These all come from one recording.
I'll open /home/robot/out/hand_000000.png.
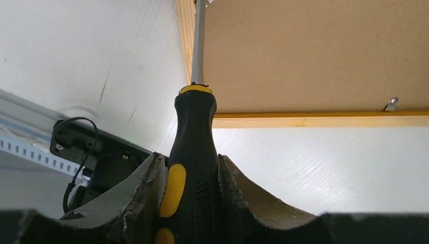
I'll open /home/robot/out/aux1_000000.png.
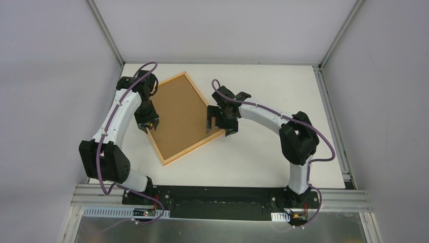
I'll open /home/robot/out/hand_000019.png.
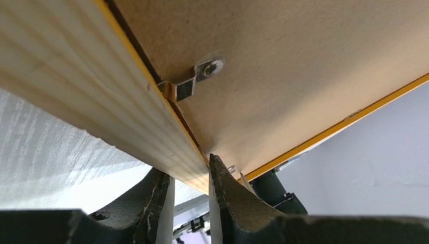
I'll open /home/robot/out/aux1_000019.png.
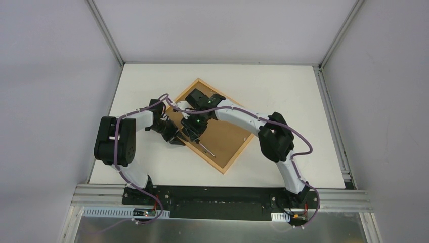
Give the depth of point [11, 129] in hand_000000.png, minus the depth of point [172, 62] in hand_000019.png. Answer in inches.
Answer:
11.7 inches.
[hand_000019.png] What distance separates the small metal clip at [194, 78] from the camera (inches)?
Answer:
About 3.3 inches.
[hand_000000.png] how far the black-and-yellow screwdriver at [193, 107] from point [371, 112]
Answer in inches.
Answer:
About 9.3 inches.
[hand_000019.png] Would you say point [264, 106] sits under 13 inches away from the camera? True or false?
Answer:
True.
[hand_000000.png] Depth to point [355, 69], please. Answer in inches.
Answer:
About 10.6 inches.
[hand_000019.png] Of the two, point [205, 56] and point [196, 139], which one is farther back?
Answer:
Point [196, 139].
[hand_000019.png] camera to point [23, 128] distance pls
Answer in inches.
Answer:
About 2.7 inches.
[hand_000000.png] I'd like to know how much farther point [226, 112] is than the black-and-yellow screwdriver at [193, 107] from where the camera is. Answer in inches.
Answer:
About 7.0 inches.
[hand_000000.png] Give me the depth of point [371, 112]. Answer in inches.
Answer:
About 11.7 inches.
